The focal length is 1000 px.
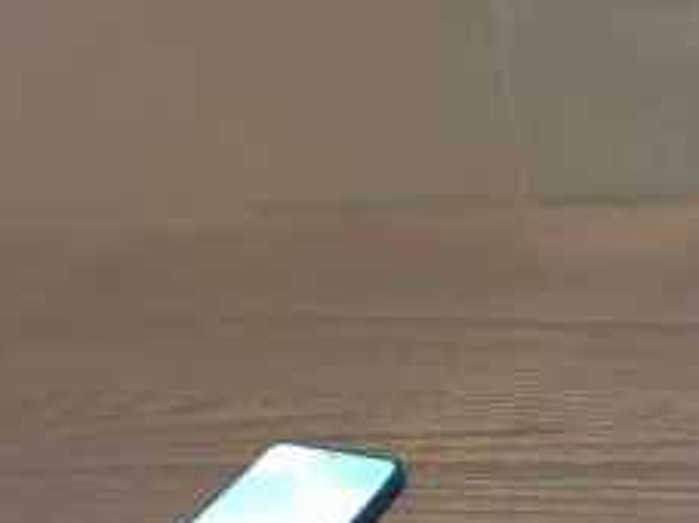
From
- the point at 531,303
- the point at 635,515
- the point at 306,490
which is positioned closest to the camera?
the point at 635,515

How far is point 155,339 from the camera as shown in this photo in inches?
25.10

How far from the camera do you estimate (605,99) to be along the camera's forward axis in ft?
2.063

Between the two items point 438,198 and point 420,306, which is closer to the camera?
point 420,306

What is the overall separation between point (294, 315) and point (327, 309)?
0.068ft

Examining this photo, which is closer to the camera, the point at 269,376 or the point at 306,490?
the point at 306,490

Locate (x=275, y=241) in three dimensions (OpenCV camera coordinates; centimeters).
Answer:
(-5.0, -1.5, 74.3)

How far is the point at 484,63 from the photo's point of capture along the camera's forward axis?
0.664 meters

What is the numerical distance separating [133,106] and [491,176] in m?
0.318

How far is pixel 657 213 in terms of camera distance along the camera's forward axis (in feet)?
2.018

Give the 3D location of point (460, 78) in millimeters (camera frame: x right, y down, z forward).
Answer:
(77, -125, 679)

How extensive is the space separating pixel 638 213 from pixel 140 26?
0.420 meters

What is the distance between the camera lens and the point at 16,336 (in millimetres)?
702

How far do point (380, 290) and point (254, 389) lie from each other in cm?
10.9

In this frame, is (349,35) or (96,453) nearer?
(96,453)

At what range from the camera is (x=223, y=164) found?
827 millimetres

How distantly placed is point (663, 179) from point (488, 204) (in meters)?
0.128

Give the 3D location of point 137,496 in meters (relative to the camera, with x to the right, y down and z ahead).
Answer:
(-0.095, 0.108, 0.484)

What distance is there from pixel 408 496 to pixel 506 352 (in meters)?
0.114

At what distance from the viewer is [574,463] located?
412 mm

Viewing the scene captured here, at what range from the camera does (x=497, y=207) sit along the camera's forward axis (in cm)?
69.6

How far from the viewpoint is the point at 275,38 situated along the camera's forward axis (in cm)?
74.8

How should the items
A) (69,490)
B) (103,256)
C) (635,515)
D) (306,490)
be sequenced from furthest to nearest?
(103,256) > (69,490) > (306,490) > (635,515)
